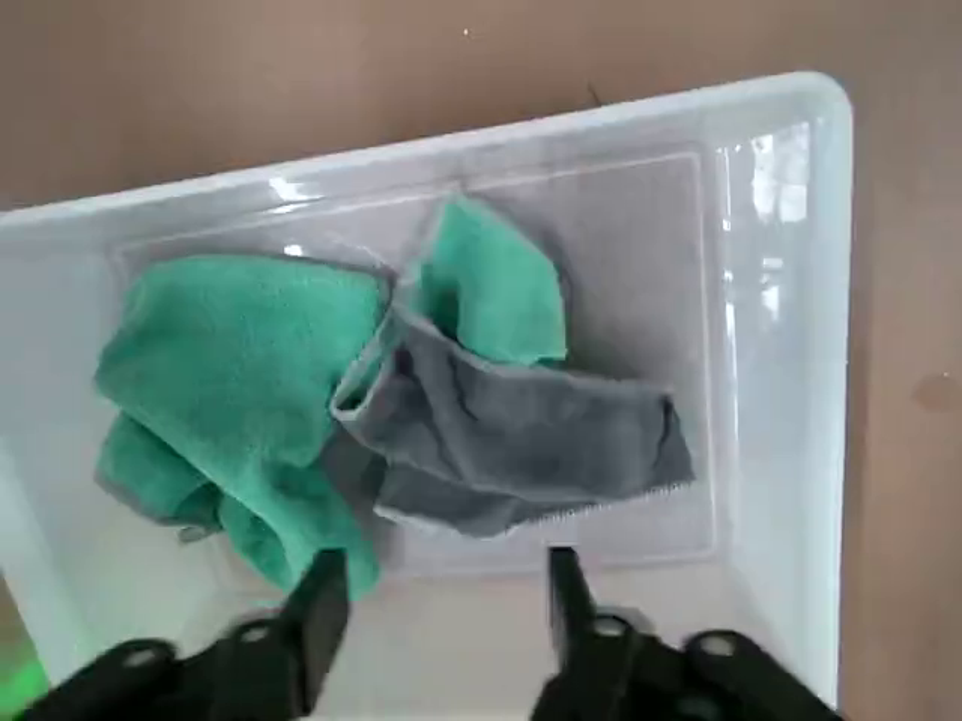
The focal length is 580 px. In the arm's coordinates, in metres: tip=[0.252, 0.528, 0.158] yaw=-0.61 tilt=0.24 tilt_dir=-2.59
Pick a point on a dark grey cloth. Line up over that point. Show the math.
Dark grey cloth: at (492, 446)
Going straight down, the gripper lands at: (488, 404)
Gap right in the image ~ 0.001 m
Gap up in the image ~ -0.019 m
Image right, in the arm's axes = (cos(yaw), sin(yaw)) = (cos(-0.61), sin(-0.61)) = (0.820, -0.573)
Image up, in the arm's axes = (-sin(yaw), cos(yaw)) = (0.573, 0.820)
Move = gap right * image right + gap up * image up = 0.001 * (0.820, -0.573) + (-0.019) * (0.573, 0.820) = (-0.010, -0.016) m
Target = tip + move = (0.252, 0.528) + (-0.010, -0.016) = (0.242, 0.512) m
Length of the move = sqrt((-0.010)**2 + (-0.016)**2) = 0.019 m
Lined up to begin with (within 0.02 m)? 0.019 < 0.02, so yes
